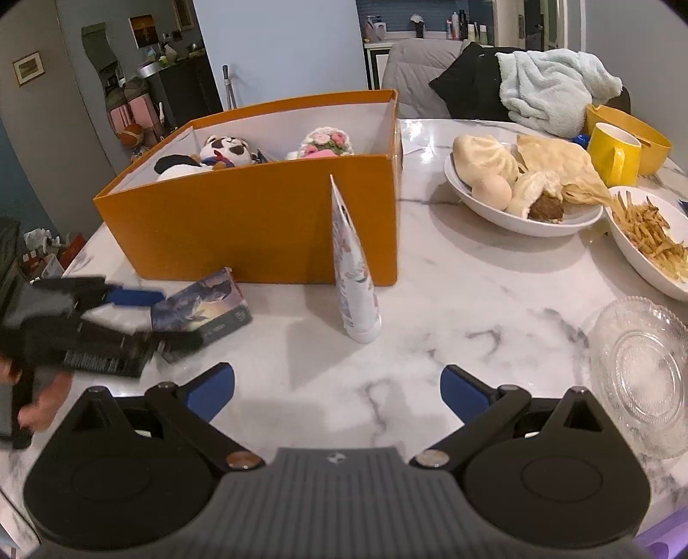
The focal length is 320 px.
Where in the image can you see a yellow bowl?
[632,129]

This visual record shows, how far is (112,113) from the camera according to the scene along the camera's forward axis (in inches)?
83.74

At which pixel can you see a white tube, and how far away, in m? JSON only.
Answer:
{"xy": [355, 275], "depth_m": 0.180}

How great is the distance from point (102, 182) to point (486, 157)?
116.56 inches

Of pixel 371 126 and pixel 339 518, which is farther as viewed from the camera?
pixel 371 126

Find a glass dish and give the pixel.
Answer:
(641, 370)

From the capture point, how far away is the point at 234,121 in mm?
381

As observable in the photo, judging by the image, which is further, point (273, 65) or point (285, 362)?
point (273, 65)

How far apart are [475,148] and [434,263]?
141 millimetres

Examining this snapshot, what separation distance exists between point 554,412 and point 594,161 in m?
0.44

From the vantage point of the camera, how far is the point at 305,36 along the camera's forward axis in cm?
146.3

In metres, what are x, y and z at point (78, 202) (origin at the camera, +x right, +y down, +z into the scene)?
(-2.036, -0.732, 1.886)

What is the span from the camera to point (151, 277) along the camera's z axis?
326 millimetres

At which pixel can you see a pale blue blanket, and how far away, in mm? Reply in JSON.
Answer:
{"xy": [555, 93], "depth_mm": 420}

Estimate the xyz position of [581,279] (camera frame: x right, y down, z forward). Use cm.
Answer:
(22.9, -1.4, 23.7)

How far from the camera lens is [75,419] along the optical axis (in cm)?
6.0

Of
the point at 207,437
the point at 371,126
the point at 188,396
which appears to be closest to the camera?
the point at 207,437

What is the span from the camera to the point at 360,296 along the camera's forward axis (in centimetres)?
19.3

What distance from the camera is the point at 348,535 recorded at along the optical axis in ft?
0.13

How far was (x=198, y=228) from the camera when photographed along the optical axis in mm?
254

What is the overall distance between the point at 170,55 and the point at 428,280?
368.4 cm

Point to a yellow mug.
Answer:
[613,153]
